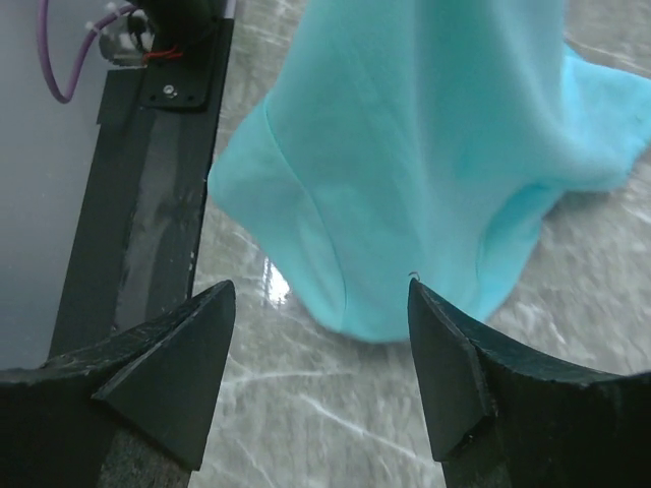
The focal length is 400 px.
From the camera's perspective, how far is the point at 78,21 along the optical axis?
450 mm

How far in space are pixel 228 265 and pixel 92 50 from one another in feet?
0.98

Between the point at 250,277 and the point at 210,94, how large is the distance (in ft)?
0.65

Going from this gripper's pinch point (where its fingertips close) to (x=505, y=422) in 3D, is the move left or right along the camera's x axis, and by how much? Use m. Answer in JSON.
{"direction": "right", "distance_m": 0.033}

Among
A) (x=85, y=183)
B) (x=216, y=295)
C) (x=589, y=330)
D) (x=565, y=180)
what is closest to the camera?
(x=216, y=295)

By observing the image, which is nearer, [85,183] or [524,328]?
[524,328]

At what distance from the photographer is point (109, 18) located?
1.457 ft

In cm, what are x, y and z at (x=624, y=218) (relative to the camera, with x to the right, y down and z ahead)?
(25.1, -2.1, 34.1)

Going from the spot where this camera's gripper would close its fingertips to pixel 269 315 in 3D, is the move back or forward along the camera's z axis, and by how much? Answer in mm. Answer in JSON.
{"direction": "forward", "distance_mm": 194}

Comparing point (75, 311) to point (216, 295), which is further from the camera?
point (75, 311)

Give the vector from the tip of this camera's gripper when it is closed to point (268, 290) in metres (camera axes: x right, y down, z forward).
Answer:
(-0.052, 0.024, 0.201)

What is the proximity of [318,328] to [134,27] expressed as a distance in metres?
0.38

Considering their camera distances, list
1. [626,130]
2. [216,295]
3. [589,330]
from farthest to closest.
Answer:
[626,130], [589,330], [216,295]

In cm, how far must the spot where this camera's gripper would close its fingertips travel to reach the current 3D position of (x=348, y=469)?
22.2

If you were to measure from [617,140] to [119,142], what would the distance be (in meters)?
0.46

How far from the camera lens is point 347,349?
331 millimetres

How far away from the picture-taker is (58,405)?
0.181 ft

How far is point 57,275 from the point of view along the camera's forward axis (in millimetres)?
368

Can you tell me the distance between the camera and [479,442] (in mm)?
75

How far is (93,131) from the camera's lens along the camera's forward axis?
408 mm

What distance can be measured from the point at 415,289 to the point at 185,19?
0.39m

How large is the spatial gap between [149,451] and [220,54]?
425mm

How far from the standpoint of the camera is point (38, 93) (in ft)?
1.41

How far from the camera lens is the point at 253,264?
0.36 meters

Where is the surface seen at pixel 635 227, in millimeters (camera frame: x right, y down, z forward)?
(258, -13, 338)

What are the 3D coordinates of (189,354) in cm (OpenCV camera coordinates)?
(-3.7, 2.9, 10.3)

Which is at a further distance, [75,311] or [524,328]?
[75,311]
